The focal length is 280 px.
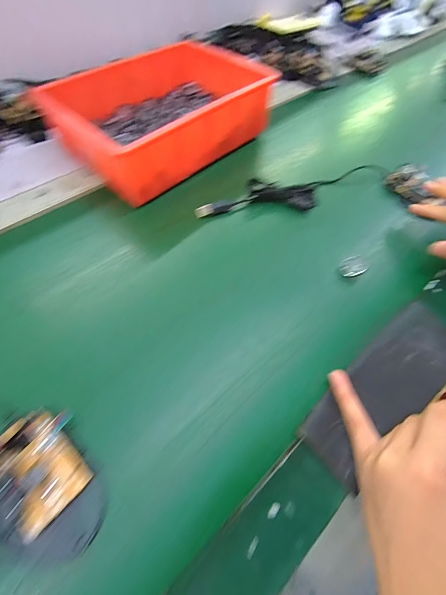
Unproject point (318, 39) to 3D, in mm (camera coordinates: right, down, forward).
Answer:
(244, -662, 725)

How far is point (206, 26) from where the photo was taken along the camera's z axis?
149.1cm

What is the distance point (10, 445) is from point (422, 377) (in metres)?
0.36

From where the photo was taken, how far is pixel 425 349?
10.93 inches

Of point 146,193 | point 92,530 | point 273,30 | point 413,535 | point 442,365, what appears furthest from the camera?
point 273,30

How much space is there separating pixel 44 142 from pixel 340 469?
0.59 m

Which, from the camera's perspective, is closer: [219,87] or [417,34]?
[219,87]

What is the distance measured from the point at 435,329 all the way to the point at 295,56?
0.61 metres

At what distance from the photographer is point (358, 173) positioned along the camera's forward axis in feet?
1.44

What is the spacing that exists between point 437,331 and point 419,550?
188 mm

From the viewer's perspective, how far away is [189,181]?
412mm

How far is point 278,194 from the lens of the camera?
389 millimetres

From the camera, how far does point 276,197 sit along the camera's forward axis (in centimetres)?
39.1

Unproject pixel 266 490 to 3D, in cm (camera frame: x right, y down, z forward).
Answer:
(3.5, 15.4, 22.6)

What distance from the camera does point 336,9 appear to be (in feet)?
2.42

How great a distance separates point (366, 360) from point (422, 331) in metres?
0.07

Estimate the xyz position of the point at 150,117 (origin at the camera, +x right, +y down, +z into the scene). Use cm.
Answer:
(-11.6, -29.0, 45.7)

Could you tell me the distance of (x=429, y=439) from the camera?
0.619 ft

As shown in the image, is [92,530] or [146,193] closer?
[92,530]

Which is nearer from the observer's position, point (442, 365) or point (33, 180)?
point (442, 365)

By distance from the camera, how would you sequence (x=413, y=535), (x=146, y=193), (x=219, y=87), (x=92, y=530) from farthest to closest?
(x=219, y=87) → (x=146, y=193) → (x=92, y=530) → (x=413, y=535)

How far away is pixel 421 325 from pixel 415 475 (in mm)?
158

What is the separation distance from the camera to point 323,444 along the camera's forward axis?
24.1 cm
